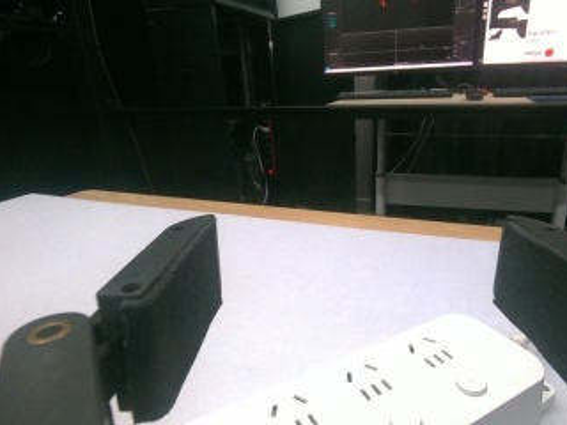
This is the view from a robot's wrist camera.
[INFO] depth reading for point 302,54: 2.0 m
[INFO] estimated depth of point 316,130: 2.1 m
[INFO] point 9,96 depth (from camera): 1.3 m
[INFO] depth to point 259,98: 2.2 m
